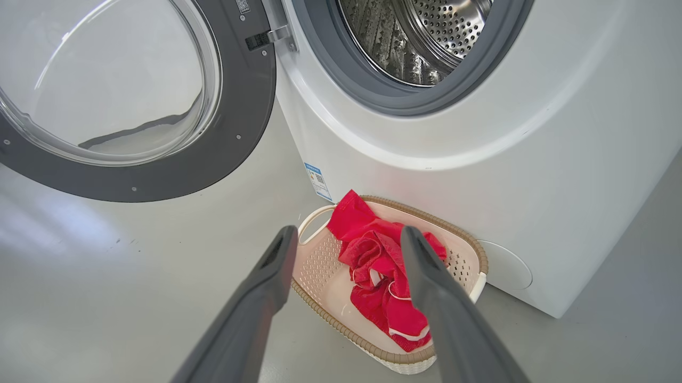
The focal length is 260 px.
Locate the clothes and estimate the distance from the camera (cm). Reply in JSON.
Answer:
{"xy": [380, 276], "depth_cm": 45.2}

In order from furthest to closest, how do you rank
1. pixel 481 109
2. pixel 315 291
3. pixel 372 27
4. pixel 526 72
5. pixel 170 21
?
1. pixel 372 27
2. pixel 315 291
3. pixel 170 21
4. pixel 481 109
5. pixel 526 72

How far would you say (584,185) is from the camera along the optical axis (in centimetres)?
25.7

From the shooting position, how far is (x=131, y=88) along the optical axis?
1.217ft

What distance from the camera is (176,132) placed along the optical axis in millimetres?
445

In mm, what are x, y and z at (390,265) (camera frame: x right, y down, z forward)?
(80, 82, 409)

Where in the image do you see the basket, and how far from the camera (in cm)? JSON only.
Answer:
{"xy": [319, 266], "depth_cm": 54.3}

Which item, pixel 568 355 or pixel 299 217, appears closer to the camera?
pixel 568 355

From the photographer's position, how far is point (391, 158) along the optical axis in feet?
1.49

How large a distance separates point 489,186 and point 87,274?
118.3 cm

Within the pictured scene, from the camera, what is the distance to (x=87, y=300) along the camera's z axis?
0.76m

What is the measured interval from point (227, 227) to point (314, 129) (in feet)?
1.54

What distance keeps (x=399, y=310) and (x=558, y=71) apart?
369mm

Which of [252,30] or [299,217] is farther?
[299,217]

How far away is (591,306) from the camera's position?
427 mm

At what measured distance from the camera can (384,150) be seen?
46.7cm

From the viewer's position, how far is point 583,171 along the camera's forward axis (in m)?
0.25

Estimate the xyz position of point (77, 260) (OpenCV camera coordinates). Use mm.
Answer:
(-954, 174, 917)

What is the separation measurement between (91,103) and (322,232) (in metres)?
0.41
